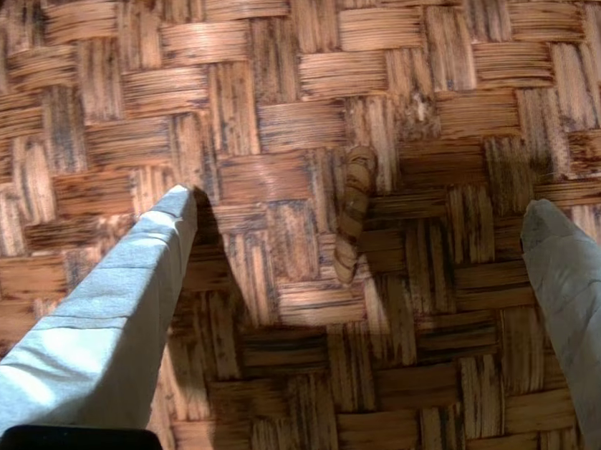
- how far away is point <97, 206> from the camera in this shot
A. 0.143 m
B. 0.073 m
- A
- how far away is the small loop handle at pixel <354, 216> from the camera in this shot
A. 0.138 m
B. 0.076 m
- A
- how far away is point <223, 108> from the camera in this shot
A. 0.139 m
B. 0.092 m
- A
